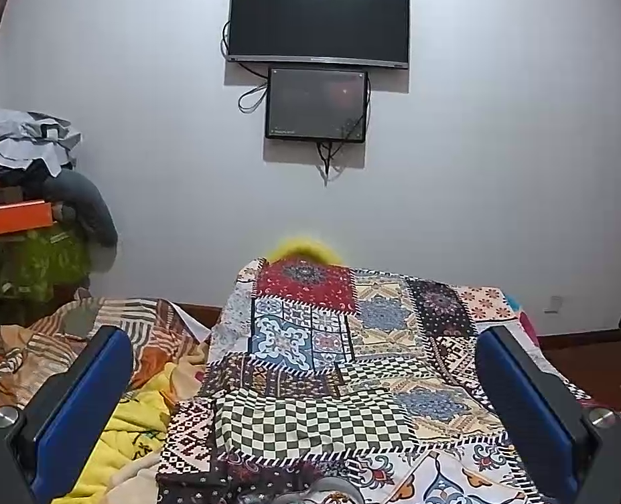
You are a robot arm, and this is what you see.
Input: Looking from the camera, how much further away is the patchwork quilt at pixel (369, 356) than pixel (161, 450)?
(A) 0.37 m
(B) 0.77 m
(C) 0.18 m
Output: (A) 0.37 m
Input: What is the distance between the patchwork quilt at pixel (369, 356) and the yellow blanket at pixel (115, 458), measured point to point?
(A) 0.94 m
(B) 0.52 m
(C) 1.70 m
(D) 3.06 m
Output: (B) 0.52 m
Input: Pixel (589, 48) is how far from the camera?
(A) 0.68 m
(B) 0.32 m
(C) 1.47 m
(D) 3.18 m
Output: (C) 1.47 m
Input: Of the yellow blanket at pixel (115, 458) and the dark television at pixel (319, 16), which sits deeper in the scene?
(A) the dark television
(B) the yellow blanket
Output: (A) the dark television
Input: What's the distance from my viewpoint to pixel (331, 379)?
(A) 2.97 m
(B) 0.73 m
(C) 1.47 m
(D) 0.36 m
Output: (B) 0.73 m
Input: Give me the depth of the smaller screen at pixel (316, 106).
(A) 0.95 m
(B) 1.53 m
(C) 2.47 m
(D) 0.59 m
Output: (B) 1.53 m
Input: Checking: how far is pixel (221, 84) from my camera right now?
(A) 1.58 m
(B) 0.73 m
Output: (A) 1.58 m
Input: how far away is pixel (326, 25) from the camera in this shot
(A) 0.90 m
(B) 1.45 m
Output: (B) 1.45 m
